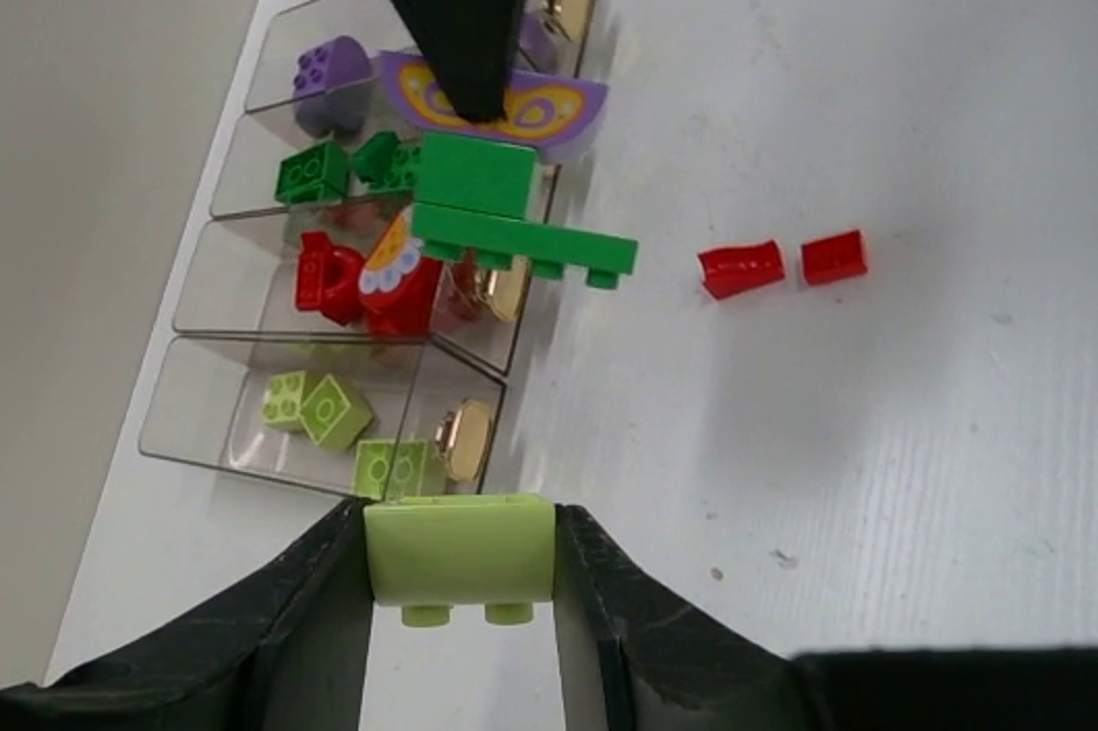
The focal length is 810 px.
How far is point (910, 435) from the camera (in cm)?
30.5
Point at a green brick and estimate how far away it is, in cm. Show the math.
Pixel: (336, 411)
Edges: (311, 437), (357, 391)
Apparent span = sqrt((357 - 311)^2 + (437 - 391)^2) = 65 px
True span ≈ 3.8 cm
Distance = focal length * true span / apparent span = 810 * 3.8 / 65 = 47.4 cm
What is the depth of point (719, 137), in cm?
39.0
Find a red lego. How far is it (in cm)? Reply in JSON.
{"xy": [829, 259], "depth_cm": 33.2}
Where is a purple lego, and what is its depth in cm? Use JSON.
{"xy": [332, 83], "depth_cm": 53.4}
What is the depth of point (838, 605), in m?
0.303
